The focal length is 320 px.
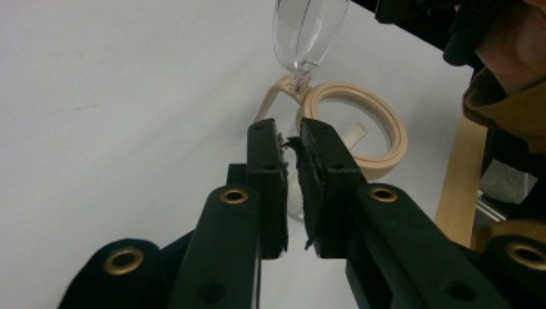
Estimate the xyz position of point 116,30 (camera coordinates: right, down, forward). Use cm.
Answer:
(-17.4, -13.8, 34.8)

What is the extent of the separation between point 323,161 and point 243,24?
39.0 centimetres

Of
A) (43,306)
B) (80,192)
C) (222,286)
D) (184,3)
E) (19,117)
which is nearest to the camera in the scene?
(222,286)

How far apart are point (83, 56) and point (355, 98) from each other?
10.40 inches

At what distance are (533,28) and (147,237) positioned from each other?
1.055 feet

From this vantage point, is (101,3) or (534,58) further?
(101,3)

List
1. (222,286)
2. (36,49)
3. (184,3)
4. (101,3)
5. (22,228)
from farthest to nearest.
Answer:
(184,3), (101,3), (36,49), (22,228), (222,286)

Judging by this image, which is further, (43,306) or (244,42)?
(244,42)

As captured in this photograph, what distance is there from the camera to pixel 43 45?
30.4cm

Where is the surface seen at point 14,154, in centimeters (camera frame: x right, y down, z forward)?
(-19.4, 0.0, 23.3)

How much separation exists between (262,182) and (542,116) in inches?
12.74

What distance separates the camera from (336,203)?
3.19 inches

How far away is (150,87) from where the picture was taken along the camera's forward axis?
313 mm

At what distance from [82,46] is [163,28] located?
94mm

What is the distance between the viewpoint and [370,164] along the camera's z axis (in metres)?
0.21

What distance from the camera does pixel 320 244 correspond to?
8.5 centimetres

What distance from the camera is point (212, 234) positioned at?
0.06 meters

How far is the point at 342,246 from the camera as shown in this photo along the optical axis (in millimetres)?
84

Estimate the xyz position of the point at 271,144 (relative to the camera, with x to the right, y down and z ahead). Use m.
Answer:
(-0.001, -0.003, 0.097)

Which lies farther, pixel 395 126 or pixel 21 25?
pixel 21 25

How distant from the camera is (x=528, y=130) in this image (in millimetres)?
311

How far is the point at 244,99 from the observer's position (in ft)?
1.13

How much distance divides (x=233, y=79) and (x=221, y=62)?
0.03 metres
